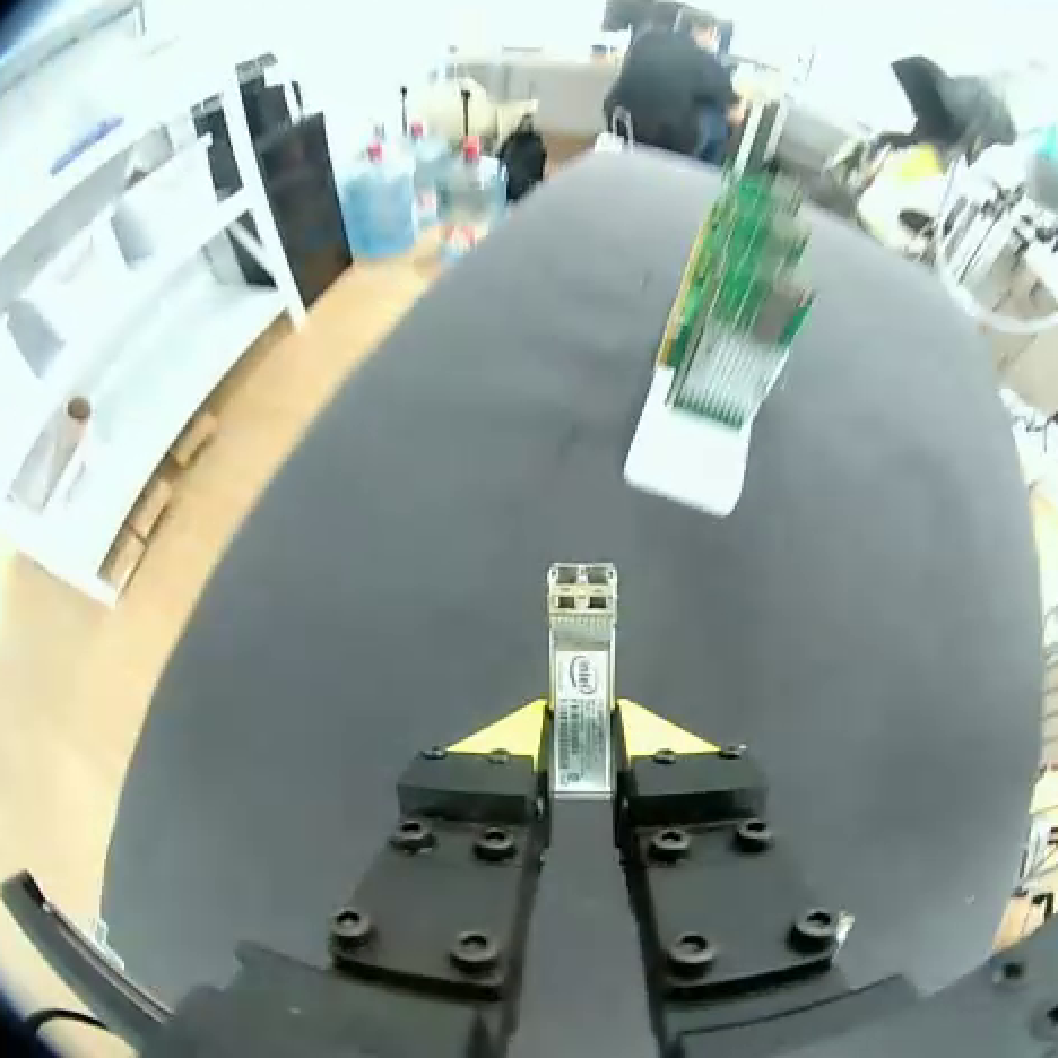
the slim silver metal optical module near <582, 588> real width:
0.6 in.
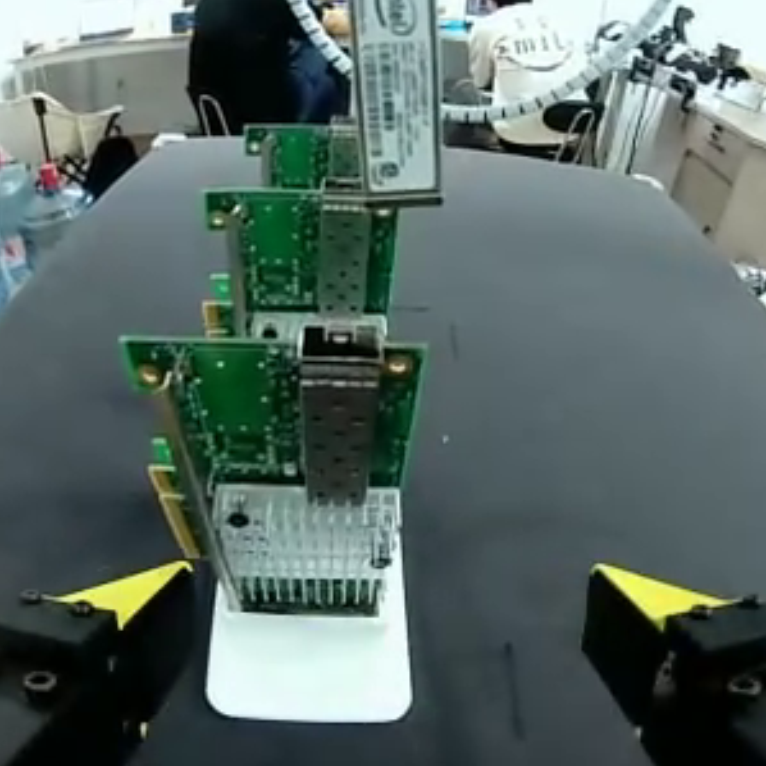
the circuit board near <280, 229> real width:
2.1 in.
